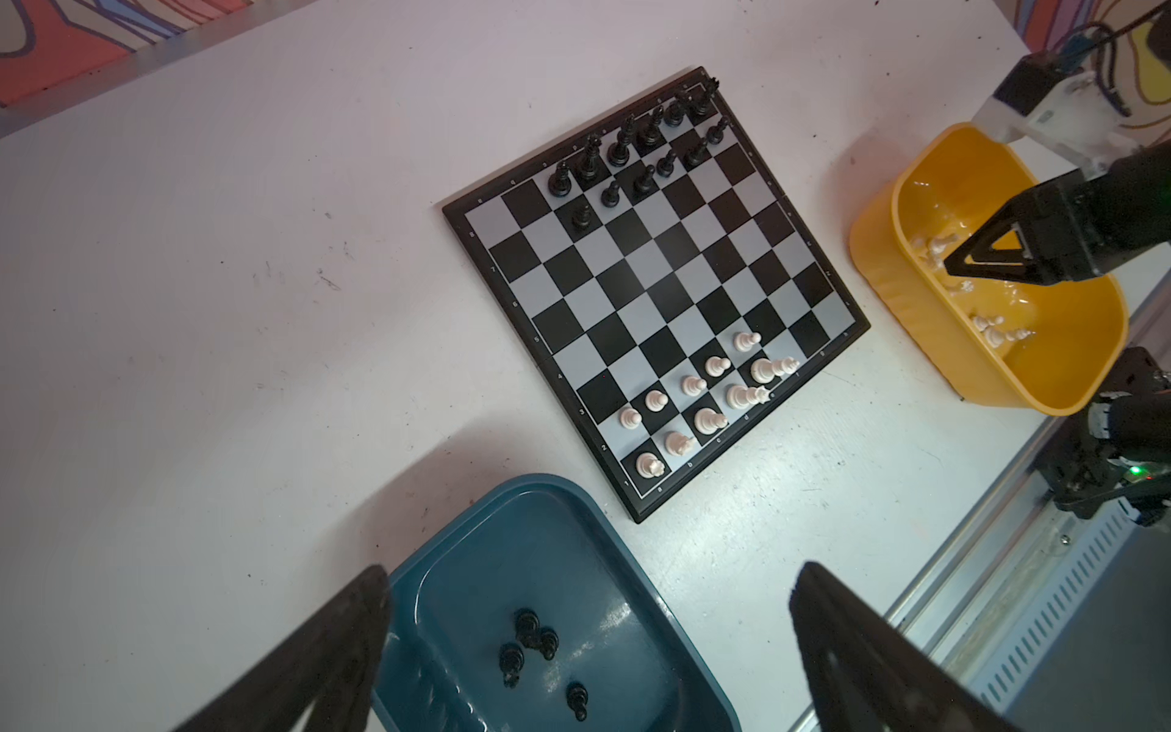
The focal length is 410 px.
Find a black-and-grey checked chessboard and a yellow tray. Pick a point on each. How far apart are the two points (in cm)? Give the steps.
Black-and-grey checked chessboard: pixel (628, 298), depth: about 34.7 cm
Yellow tray: pixel (1043, 372), depth: about 39.5 cm
Gap across the image: about 41.1 cm
Depth gap = 39.5 - 34.7 = 4.8 cm
Distance = sqrt(gap across the image^2 + depth gap^2) = sqrt(41.1^2 + 4.8^2) = 41.4 cm
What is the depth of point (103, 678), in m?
0.266
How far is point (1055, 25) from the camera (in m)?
0.514
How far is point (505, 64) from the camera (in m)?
0.378
